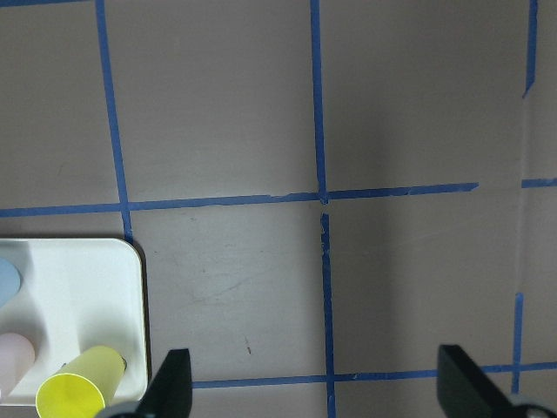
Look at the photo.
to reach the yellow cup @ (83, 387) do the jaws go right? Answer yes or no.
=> No
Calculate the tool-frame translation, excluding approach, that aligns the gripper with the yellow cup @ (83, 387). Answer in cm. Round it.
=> The gripper should go 25 centimetres left and 19 centimetres down.
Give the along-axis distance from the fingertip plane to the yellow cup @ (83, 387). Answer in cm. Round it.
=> I'd say 30 centimetres.
